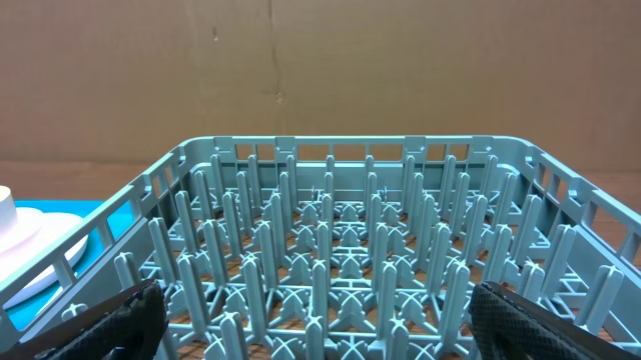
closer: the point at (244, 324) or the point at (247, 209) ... The point at (244, 324)
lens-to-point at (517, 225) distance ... 16.0 in
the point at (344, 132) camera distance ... 23.9 in
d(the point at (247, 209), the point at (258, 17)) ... 13.0 in
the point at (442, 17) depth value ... 20.2 in
